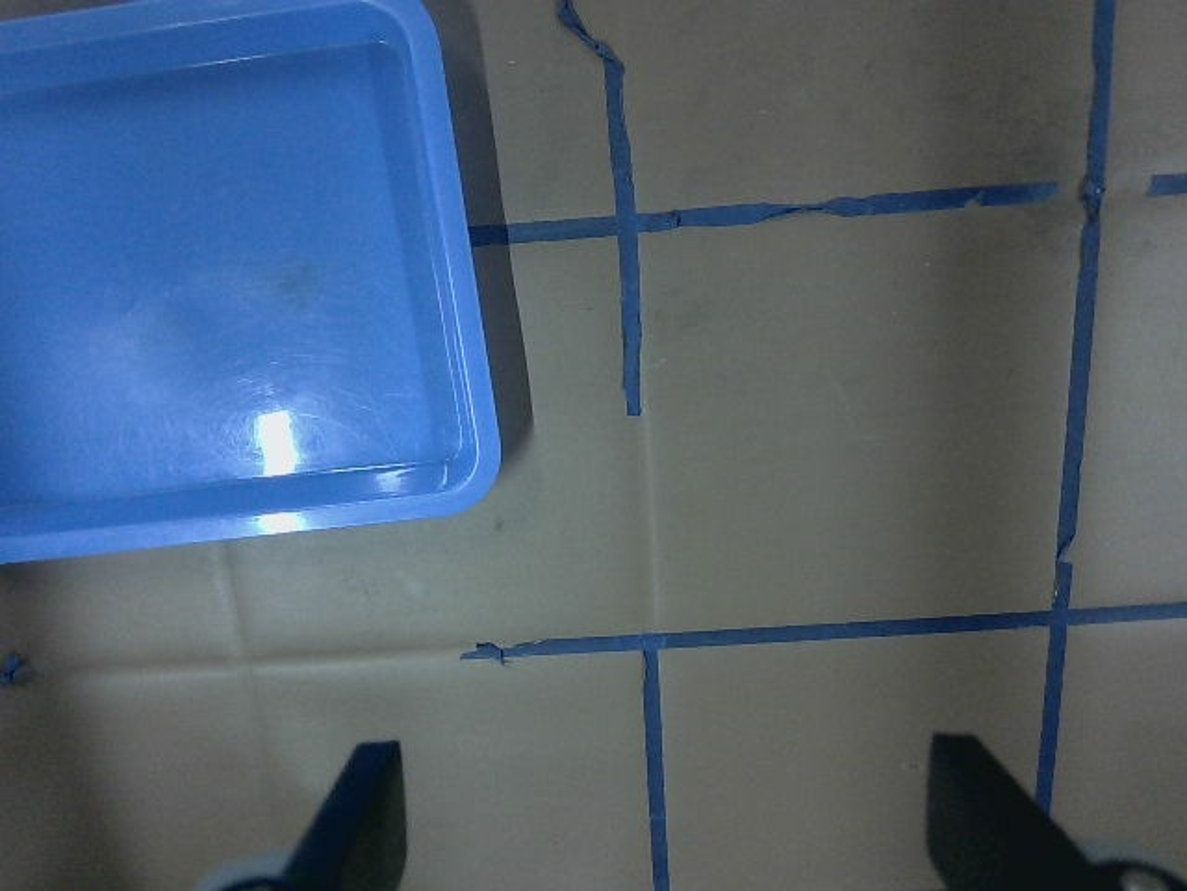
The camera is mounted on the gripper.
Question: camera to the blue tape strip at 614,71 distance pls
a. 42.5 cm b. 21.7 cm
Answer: a

